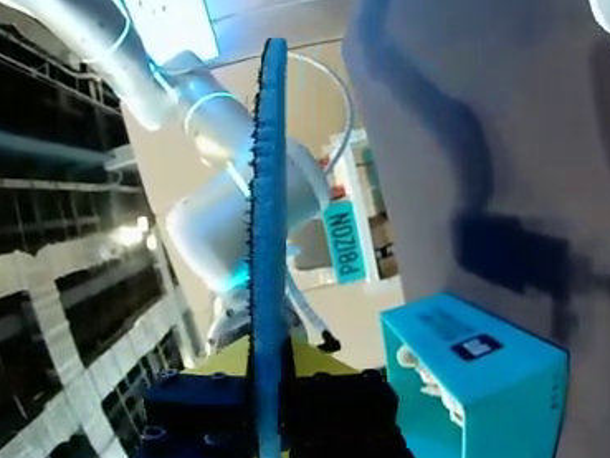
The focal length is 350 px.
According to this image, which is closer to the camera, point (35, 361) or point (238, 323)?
point (238, 323)

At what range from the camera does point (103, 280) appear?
6.18 meters

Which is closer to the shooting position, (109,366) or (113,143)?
(109,366)

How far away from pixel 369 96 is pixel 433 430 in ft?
2.55

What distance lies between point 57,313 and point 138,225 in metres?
3.12

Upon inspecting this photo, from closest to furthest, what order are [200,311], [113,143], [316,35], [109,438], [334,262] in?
1. [334,262]
2. [316,35]
3. [200,311]
4. [109,438]
5. [113,143]

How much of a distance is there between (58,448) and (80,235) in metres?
4.09

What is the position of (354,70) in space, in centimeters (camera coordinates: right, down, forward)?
(13.9, -41.7, 85.5)

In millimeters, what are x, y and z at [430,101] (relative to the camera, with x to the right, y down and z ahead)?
(204, -198, 507)

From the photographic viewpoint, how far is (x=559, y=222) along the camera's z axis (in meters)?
0.28

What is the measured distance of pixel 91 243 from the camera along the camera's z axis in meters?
6.00

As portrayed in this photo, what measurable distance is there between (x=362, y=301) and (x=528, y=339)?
2.17 m

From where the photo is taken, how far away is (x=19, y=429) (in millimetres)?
3341

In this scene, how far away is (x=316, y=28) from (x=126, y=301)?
22.336 ft

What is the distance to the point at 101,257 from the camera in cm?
622.8

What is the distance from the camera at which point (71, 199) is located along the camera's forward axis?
5.57 meters

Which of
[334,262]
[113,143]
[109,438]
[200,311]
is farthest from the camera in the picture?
[113,143]

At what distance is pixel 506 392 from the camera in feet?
0.92

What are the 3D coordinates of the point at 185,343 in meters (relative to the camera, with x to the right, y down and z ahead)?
(-2.849, 2.838, 7.900)

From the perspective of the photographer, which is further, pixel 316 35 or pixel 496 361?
pixel 316 35

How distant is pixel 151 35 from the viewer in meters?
1.54

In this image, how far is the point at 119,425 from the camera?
5521 millimetres

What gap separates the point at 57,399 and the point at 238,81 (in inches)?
227.14
